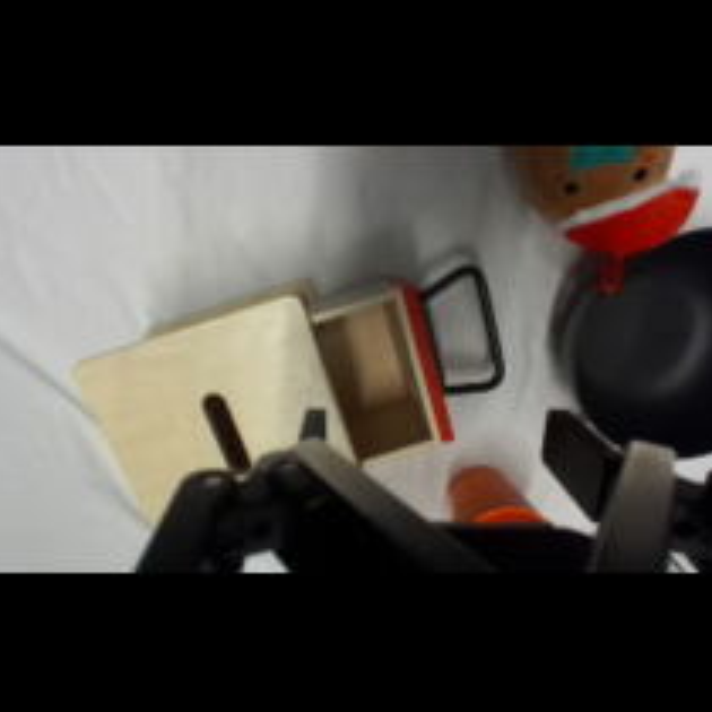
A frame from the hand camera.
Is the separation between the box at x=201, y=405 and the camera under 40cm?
Yes
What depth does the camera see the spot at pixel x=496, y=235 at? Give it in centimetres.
34.9cm from the camera.
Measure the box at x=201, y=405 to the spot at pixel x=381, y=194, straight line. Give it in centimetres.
Approximately 21.9cm.
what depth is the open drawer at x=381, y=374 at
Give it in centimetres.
It's roughly 37.5cm from the lens.
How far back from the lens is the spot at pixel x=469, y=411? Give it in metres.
I'd estimate 0.390m.
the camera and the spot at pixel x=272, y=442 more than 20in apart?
No
